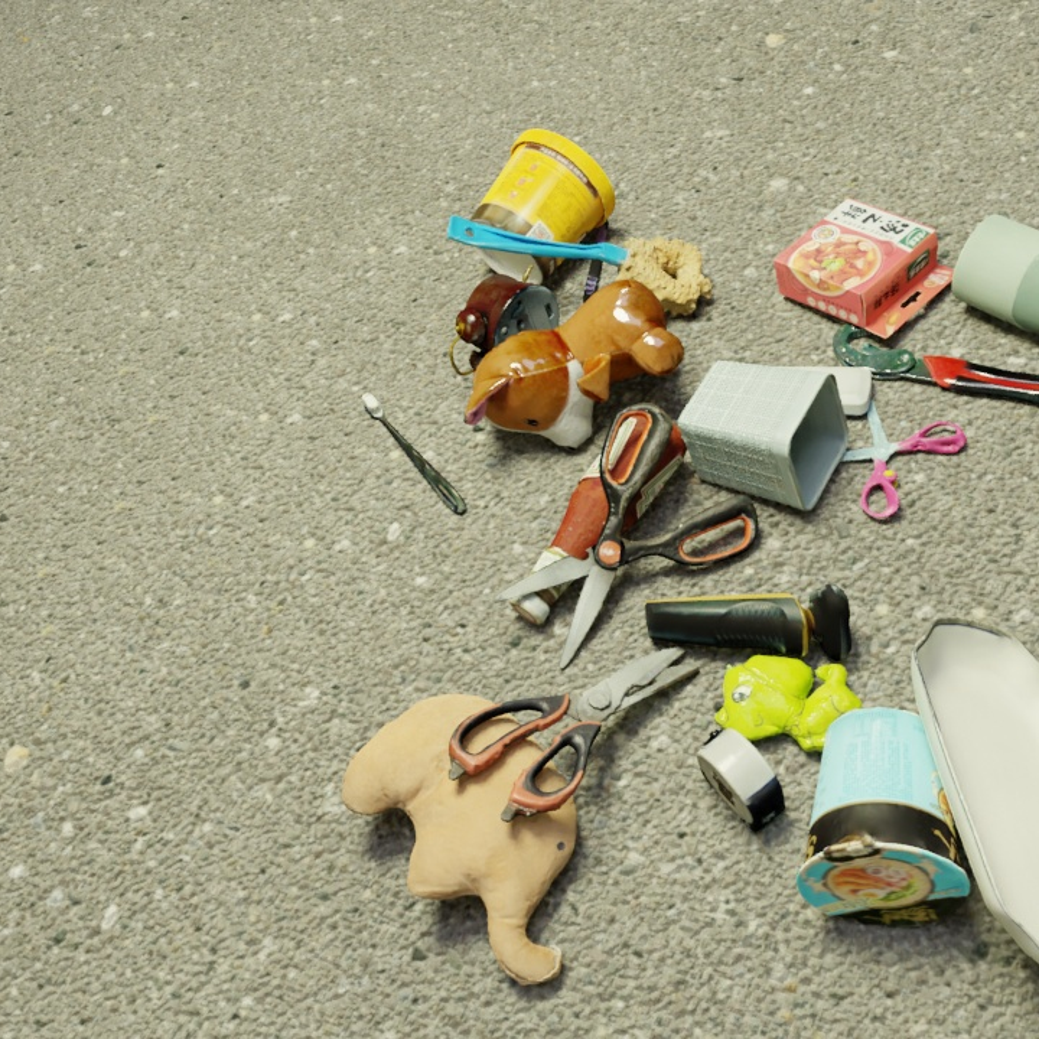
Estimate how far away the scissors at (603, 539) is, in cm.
107.2
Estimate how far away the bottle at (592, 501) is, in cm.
110.8
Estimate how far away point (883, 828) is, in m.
0.840
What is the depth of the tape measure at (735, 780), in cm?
94.3
